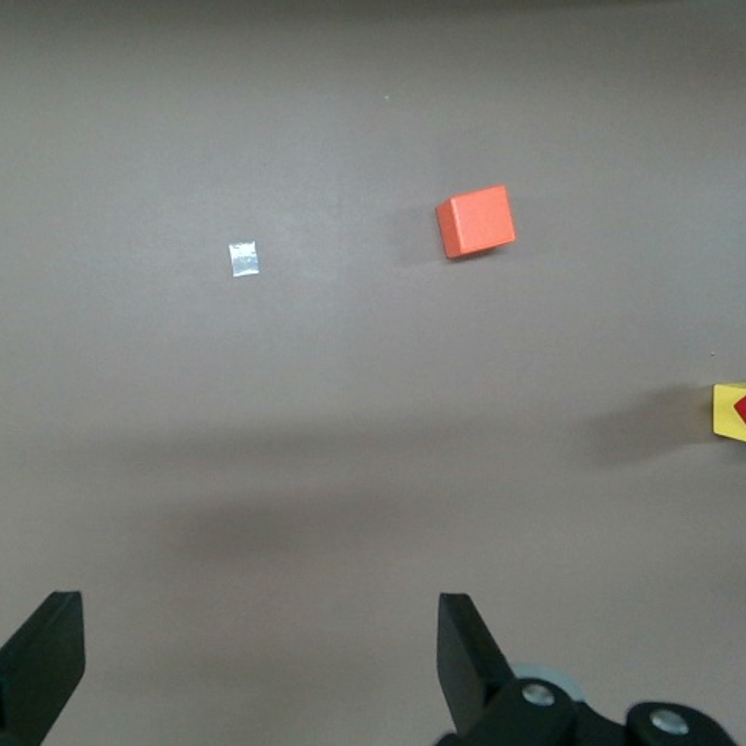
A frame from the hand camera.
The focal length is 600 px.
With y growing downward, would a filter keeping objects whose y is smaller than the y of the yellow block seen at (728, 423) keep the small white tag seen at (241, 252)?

Yes

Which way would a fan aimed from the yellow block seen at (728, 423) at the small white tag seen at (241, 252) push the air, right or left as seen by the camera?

Left

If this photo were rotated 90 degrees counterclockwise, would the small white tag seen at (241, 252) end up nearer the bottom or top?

Bottom

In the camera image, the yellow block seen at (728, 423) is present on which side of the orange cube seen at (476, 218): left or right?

Right

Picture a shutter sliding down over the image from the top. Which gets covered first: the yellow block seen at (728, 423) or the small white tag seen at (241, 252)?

The small white tag

